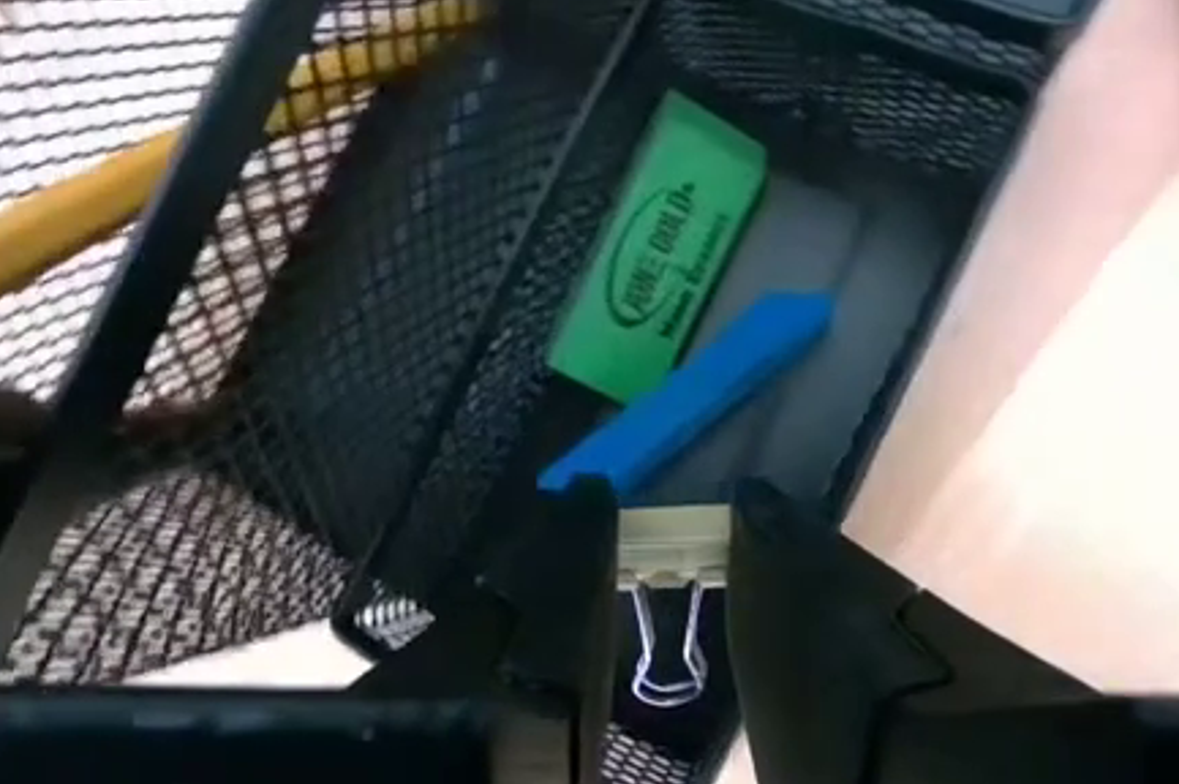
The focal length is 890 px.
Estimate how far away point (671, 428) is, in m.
0.132
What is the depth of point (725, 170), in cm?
14.0
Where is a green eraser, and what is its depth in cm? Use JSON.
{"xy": [692, 191], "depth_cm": 14.0}
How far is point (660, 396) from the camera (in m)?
0.135
